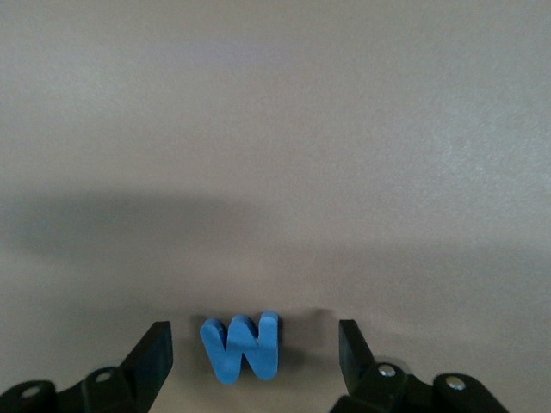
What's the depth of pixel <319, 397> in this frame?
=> 6.7 in
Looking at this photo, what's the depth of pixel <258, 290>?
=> 6.7 in
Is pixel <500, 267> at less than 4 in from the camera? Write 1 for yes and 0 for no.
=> 0
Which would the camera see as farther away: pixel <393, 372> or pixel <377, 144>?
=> pixel <377, 144>
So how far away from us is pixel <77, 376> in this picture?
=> 7.2 in
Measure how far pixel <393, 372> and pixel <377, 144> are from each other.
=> 3.9 in
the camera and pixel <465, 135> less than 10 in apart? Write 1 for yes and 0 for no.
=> 1
